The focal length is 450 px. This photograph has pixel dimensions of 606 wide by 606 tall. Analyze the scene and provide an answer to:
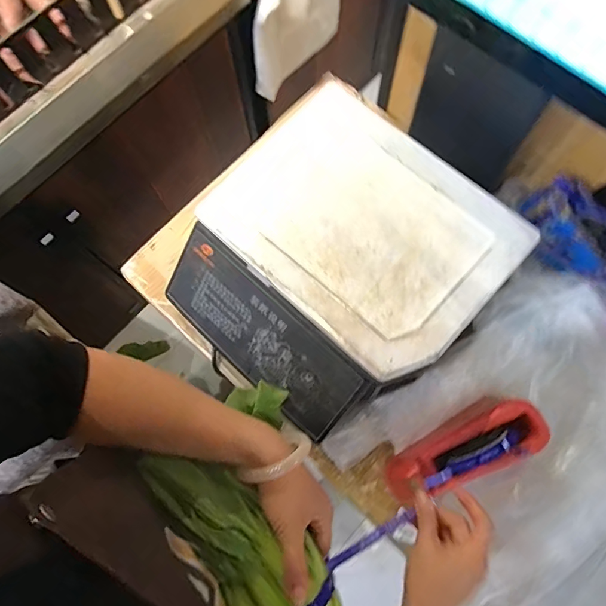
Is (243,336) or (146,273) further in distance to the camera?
(146,273)

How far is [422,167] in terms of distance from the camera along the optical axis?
59.8 centimetres

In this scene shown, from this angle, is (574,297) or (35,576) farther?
(574,297)

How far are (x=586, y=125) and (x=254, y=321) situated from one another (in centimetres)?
49.9

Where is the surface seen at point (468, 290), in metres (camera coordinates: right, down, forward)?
(0.202, -0.015, 0.544)

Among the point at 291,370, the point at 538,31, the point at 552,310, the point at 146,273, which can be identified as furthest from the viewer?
the point at 146,273

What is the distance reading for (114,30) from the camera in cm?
80.1

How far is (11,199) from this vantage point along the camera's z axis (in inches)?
31.32

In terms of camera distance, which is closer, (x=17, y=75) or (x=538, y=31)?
(x=538, y=31)

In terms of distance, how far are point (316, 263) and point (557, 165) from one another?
388mm

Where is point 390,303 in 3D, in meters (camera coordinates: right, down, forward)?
(0.107, 0.001, 0.545)

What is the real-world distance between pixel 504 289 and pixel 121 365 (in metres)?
0.53

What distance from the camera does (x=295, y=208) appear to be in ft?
1.88

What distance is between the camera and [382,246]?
0.57 meters

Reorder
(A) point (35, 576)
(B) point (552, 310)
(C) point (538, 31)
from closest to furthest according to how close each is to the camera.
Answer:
(A) point (35, 576)
(C) point (538, 31)
(B) point (552, 310)

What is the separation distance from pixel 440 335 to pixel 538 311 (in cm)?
24.6

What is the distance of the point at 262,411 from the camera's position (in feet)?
1.52

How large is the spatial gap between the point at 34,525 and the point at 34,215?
2.644 feet

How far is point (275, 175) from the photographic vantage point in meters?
0.59

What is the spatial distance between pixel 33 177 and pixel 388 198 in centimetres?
63.9

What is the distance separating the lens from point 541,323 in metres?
0.68

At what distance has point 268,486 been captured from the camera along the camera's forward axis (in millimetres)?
401

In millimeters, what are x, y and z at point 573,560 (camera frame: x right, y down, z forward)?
(354, 336, 584)
